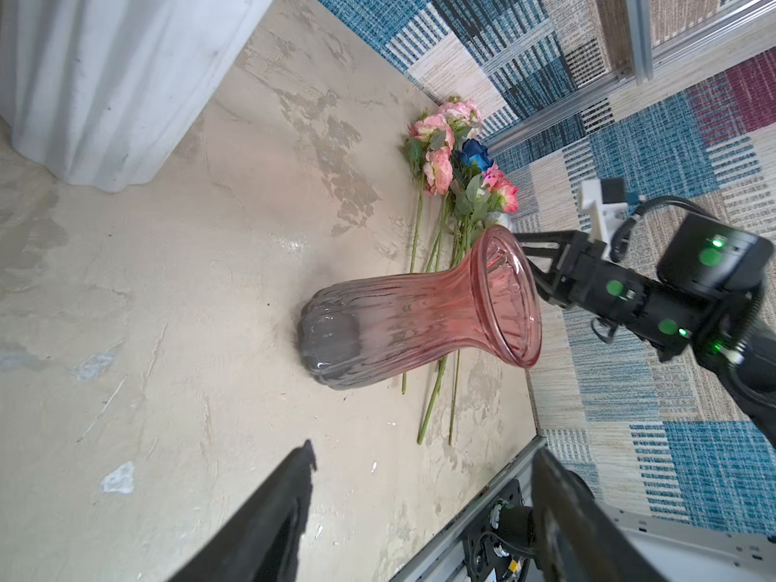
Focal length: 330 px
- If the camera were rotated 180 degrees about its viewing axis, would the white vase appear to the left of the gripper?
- No
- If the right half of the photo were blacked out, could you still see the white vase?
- Yes
